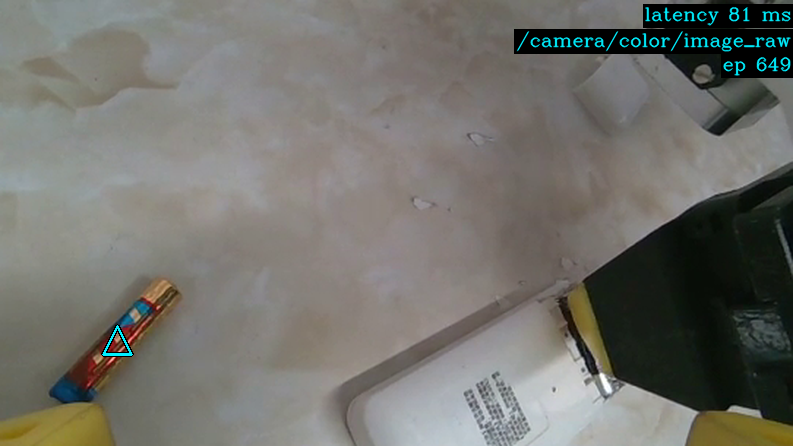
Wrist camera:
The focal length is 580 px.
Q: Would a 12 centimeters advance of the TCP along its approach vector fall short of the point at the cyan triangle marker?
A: no
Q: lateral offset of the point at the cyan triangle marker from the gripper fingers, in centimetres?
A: left 8 centimeters
